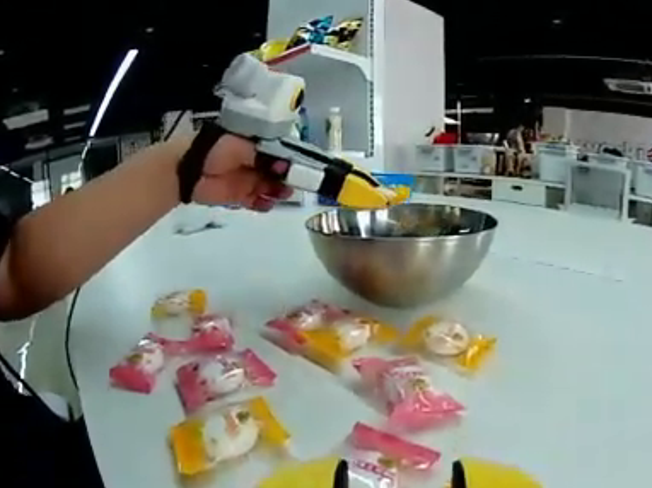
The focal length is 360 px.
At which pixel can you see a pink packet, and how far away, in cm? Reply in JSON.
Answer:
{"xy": [379, 475], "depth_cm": 14.3}

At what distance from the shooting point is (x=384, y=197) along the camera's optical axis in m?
0.339

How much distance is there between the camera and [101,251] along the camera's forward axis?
30.6 cm

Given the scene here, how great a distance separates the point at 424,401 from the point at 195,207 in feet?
4.825

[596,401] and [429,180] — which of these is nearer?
[596,401]

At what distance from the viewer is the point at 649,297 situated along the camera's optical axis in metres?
0.311

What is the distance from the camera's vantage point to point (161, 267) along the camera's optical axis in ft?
2.012

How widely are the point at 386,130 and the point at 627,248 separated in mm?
2585

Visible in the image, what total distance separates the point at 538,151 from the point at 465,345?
89.69 inches

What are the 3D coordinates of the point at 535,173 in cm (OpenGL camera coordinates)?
(140.8, 53.2, -215.8)

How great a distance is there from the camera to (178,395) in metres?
0.245

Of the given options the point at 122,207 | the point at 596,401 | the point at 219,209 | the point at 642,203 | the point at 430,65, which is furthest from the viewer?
the point at 430,65

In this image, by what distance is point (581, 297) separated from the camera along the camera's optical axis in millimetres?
339

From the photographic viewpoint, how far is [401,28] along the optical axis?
9.452ft

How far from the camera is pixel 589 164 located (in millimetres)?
1791

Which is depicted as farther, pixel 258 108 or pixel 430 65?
pixel 430 65

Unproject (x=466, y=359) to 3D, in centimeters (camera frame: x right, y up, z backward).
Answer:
(10.4, -8.6, -24.4)

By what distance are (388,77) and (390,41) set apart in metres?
0.361
